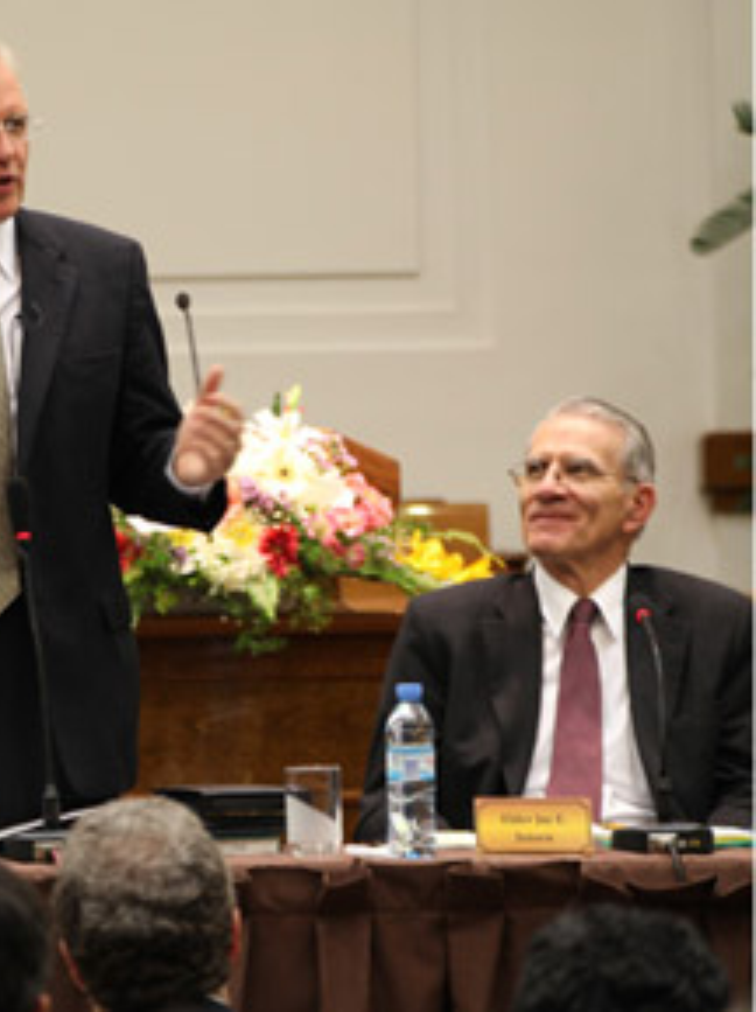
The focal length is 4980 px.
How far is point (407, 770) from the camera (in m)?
6.72
